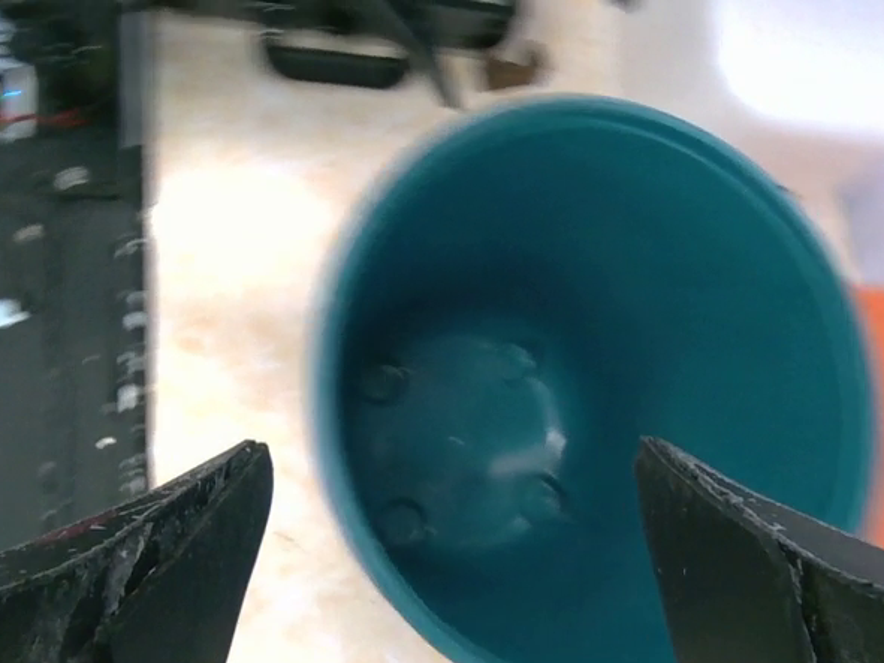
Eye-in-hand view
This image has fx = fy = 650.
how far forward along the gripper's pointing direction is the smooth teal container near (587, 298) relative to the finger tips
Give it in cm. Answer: It's 23.5 cm.
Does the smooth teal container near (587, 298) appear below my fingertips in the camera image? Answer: No.
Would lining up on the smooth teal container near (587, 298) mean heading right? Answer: yes
